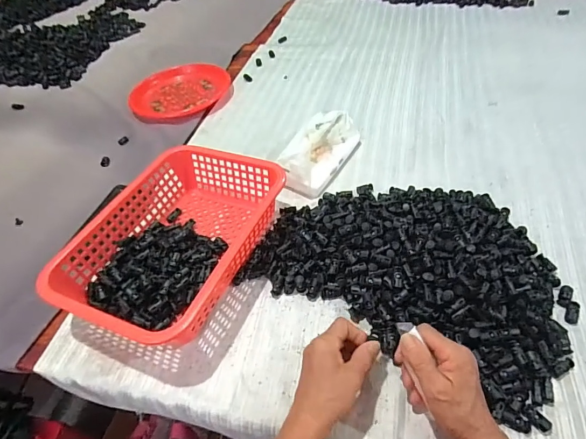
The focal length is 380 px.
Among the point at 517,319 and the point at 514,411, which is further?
the point at 517,319

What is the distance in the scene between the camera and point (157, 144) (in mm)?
758

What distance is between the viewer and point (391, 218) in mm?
516

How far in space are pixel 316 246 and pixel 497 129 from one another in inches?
16.36

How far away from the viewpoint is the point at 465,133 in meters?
0.665

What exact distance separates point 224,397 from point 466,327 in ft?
0.923

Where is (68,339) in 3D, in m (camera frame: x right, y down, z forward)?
(-0.281, 0.152, 0.493)

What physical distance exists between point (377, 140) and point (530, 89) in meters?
0.340

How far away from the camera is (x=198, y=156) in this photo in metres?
0.608

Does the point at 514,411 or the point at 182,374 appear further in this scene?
the point at 182,374

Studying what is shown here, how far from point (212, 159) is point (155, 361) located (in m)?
0.301

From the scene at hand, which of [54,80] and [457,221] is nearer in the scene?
[457,221]

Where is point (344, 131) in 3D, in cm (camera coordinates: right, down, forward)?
(9.3, -15.5, 66.6)

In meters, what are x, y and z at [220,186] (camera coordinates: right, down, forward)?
(-0.118, -0.053, 0.624)

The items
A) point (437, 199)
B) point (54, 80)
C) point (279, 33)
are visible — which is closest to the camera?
point (437, 199)

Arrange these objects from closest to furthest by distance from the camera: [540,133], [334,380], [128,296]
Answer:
[334,380]
[128,296]
[540,133]

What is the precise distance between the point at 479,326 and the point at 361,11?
0.996 metres

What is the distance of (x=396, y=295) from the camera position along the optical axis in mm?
452

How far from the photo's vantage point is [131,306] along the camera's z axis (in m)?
0.491

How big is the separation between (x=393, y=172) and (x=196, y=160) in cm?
32.3

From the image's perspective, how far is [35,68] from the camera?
98.1cm

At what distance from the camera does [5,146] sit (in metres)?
0.785

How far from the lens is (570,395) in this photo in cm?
38.6
